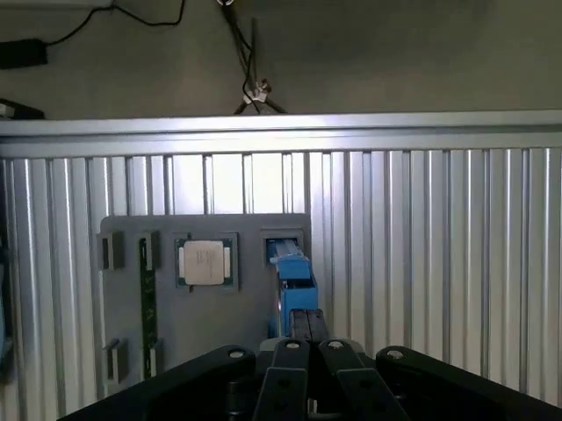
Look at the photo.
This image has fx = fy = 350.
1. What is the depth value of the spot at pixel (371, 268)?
approx. 34.7cm
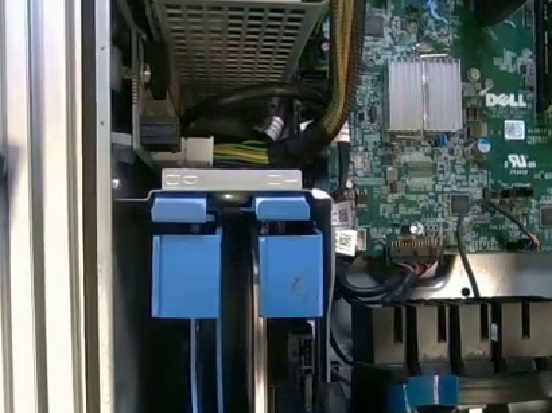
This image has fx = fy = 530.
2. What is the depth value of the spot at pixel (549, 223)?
approx. 32.8cm
